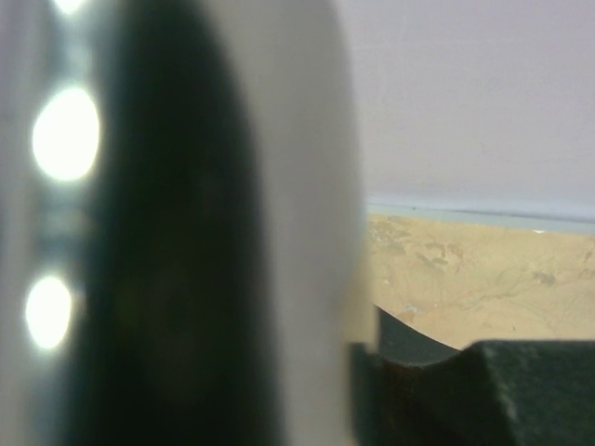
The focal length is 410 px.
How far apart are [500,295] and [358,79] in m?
0.306

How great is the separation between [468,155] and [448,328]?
21.6 cm

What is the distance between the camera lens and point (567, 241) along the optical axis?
1.682 feet

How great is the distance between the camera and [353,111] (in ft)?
1.688

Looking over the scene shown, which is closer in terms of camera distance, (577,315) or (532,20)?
(532,20)

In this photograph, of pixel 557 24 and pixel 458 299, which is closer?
pixel 557 24

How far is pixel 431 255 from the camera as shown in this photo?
539mm

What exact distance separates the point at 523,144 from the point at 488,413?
528 mm

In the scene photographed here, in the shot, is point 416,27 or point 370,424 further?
point 416,27

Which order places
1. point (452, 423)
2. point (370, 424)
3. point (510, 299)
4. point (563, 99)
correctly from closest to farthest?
point (452, 423) < point (370, 424) < point (563, 99) < point (510, 299)

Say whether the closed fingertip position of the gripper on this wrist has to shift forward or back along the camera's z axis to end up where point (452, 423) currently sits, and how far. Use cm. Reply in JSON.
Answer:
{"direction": "back", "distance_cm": 11.2}

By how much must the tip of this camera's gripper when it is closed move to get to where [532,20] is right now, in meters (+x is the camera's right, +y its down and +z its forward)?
(0.225, -0.204, 0.233)

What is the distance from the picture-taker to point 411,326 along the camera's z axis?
19.28 inches

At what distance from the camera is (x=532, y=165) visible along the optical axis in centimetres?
50.4

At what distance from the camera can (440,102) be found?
0.472 m

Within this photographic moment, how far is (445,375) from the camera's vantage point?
0.038 metres

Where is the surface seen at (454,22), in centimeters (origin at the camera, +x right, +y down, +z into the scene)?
(15.2, -19.5, 40.1)

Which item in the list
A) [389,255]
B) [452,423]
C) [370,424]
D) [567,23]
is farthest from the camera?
[389,255]

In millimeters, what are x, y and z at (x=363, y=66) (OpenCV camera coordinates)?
(74, -178, 464)

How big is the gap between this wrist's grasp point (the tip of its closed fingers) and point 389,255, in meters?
0.426

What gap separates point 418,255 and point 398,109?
192mm

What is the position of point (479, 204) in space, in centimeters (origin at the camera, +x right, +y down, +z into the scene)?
(25.1, -2.5, 57.1)

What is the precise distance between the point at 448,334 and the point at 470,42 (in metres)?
0.316

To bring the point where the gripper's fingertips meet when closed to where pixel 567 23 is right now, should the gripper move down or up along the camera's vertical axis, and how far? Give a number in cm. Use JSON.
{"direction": "up", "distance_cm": 19.7}

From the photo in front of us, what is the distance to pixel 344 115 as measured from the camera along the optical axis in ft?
1.706

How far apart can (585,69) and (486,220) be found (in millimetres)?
212

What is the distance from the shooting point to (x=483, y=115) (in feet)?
1.542
